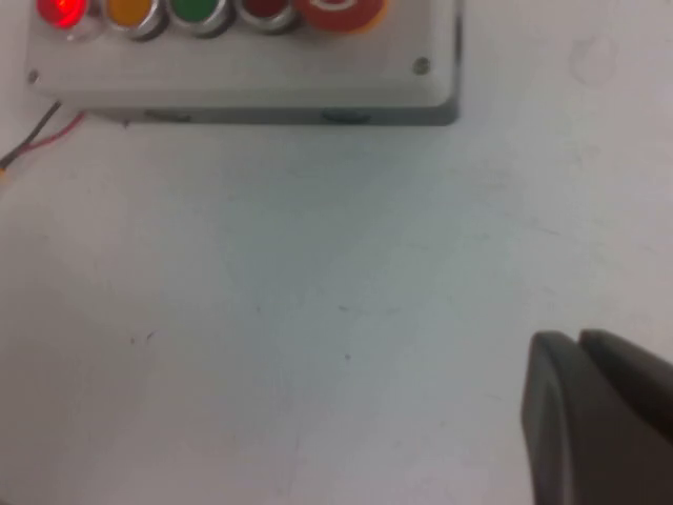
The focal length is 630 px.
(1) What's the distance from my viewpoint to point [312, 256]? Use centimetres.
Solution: 32.9 centimetres.
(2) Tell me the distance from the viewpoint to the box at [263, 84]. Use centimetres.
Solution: 27.1 centimetres.
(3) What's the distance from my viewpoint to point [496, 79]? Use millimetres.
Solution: 301 millimetres.
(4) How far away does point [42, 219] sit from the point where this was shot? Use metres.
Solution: 0.385 metres.
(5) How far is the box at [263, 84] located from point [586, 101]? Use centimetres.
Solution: 14.4 centimetres.
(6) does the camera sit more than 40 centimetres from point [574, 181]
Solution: No.
